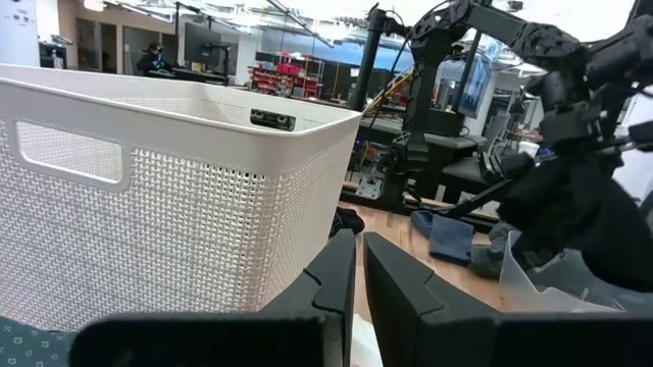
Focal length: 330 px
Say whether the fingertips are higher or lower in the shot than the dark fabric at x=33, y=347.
higher
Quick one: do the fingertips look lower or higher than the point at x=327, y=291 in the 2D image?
higher
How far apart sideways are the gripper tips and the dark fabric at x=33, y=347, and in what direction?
225 mm left
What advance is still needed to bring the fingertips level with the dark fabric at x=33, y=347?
approx. 86 mm
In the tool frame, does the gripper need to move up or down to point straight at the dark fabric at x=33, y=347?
down
